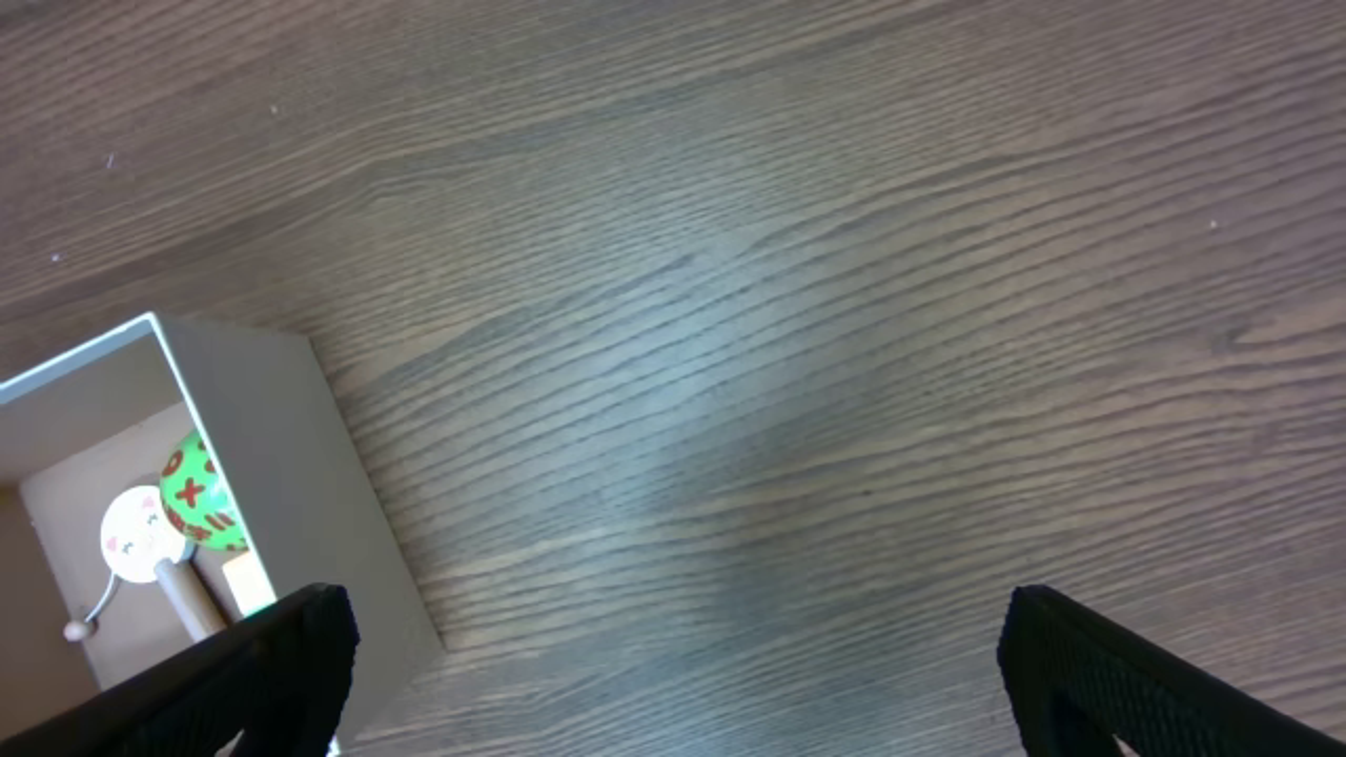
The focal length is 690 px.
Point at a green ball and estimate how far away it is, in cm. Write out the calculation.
Position in the image: (198, 505)
Endpoints: (172, 453), (219, 549)
Span in pixels = sqrt((219 - 172)**2 + (549 - 453)**2) = 107 px
Physical span ~ 4.8 cm
Distance from the camera = focal length * physical span / span in pixels = 690 * 4.8 / 107 = 31.0 cm
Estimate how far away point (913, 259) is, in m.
0.346
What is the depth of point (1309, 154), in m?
0.334
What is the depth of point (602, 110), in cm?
36.1
